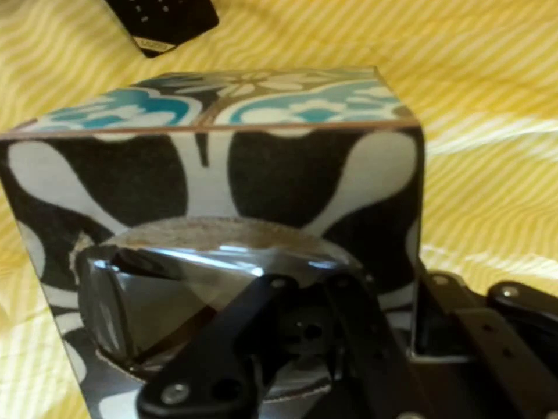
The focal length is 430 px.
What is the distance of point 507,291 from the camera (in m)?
0.117

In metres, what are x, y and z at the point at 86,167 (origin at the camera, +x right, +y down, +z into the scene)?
(-0.050, -0.011, 0.116)

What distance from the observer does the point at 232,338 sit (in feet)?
0.331

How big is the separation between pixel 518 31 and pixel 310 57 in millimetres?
119

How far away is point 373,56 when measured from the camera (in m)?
0.238

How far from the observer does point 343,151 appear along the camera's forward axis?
10.7 cm

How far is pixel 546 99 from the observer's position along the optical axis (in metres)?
0.221

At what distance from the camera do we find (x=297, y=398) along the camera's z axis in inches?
4.65

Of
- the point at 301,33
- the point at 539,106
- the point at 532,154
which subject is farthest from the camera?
the point at 301,33

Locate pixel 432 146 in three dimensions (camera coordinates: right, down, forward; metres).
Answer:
(0.083, -0.034, 0.226)

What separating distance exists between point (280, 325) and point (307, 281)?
19 mm

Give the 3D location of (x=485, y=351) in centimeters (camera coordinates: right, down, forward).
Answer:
(4.4, 3.0, 8.7)

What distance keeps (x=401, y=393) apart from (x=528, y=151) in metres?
0.221

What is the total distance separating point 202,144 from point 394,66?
163 mm

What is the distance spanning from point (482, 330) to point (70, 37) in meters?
0.284

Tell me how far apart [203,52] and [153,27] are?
33 millimetres

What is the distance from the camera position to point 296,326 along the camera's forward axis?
0.109 meters

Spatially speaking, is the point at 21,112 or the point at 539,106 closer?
the point at 539,106

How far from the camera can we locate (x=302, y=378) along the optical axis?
0.120 m

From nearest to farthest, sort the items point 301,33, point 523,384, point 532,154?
point 523,384, point 532,154, point 301,33

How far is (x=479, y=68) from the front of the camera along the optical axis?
22.6cm

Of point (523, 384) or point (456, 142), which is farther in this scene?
point (456, 142)

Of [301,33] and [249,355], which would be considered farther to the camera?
[301,33]
